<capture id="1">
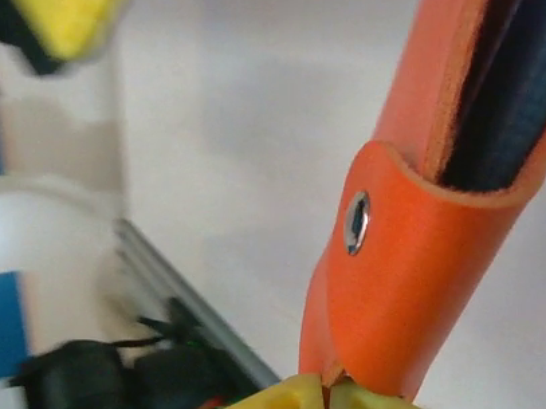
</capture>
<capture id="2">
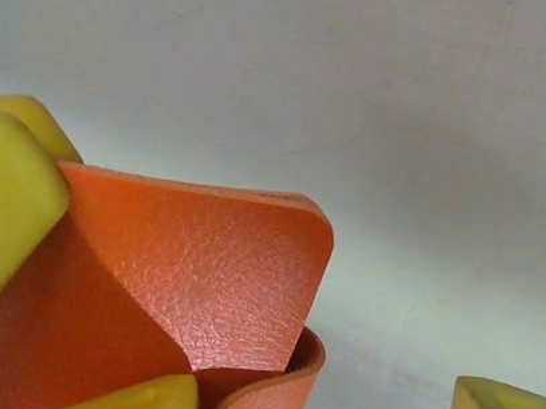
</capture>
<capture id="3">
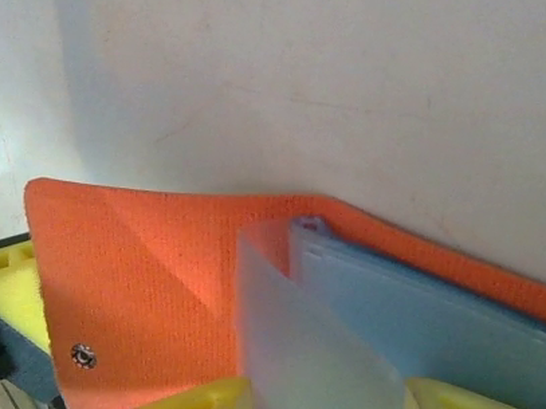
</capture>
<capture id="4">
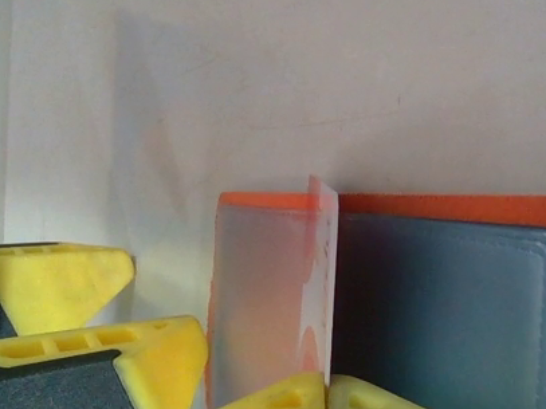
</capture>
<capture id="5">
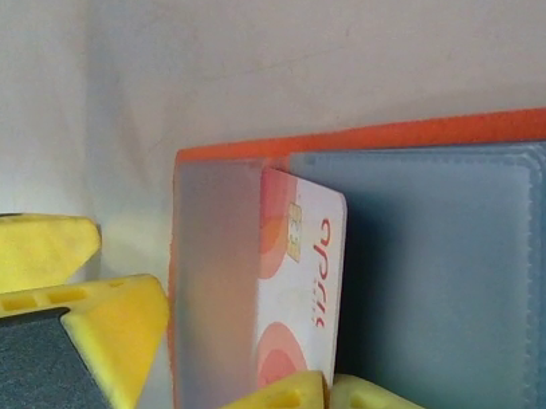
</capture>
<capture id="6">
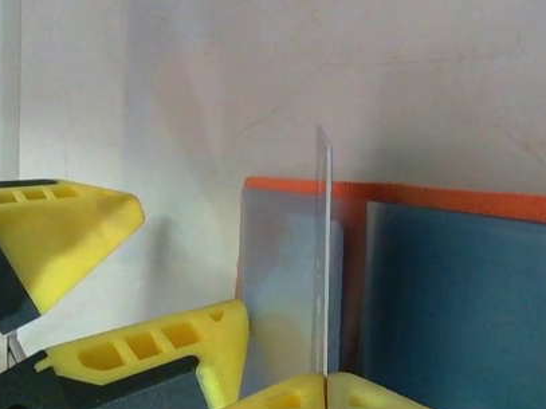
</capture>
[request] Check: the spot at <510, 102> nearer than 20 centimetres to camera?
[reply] yes
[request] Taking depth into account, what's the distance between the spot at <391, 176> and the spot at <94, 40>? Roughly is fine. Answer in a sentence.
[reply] The straight-line distance between the spot at <391, 176> and the spot at <94, 40> is 28 centimetres.
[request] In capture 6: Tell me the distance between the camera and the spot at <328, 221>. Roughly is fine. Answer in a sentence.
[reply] From where the picture was taken, the spot at <328, 221> is about 14 centimetres away.
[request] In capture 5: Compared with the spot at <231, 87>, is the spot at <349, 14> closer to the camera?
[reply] yes
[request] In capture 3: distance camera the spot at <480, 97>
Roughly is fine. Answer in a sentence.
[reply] In camera coordinates, the spot at <480, 97> has a depth of 8 centimetres.
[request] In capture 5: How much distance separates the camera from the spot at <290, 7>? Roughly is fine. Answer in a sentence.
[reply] The spot at <290, 7> lies at roughly 13 centimetres from the camera.
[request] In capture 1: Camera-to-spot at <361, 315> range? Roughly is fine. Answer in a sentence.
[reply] The range from the camera to the spot at <361, 315> is 7 centimetres.
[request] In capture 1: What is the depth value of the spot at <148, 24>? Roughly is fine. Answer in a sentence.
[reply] From the lens, the spot at <148, 24> is about 51 centimetres away.
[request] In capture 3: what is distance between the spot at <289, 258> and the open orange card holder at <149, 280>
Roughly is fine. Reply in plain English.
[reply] Straight-line distance, the spot at <289, 258> to the open orange card holder at <149, 280>: 4 centimetres.
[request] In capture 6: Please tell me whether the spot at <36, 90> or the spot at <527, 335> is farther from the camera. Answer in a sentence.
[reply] Comparing the spot at <527, 335> and the spot at <36, 90>, the more distant object is the spot at <36, 90>.
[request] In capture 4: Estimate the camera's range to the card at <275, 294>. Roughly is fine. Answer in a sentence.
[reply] From the look of it, the card at <275, 294> is 15 centimetres from the camera.
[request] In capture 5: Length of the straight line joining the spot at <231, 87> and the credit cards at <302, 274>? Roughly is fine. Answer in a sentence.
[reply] The vector from the spot at <231, 87> to the credit cards at <302, 274> has a length of 7 centimetres.
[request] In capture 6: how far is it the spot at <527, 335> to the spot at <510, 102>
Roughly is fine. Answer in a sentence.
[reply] Measured point to point, the spot at <527, 335> and the spot at <510, 102> are 5 centimetres apart.
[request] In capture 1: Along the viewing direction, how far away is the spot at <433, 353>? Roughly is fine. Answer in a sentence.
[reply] The distance between the lens and the spot at <433, 353> is 7 centimetres.
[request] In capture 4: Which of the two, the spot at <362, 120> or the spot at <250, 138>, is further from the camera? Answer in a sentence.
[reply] Measured from the camera, the farther of the spot at <362, 120> and the spot at <250, 138> is the spot at <250, 138>.
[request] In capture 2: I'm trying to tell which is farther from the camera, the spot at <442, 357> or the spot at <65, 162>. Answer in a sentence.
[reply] Of the spot at <442, 357> and the spot at <65, 162>, the one sitting further away is the spot at <442, 357>.
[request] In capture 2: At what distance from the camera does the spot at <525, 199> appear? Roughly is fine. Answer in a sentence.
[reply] The z-distance from the camera to the spot at <525, 199> is 18 centimetres.
